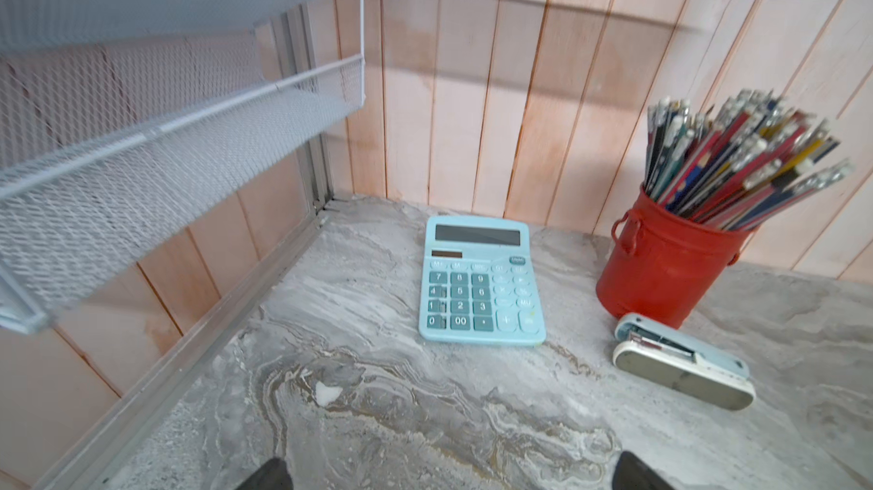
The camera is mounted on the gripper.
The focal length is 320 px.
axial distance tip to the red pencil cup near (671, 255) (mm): 195
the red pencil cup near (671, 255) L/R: right
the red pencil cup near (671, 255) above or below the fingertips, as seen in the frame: above
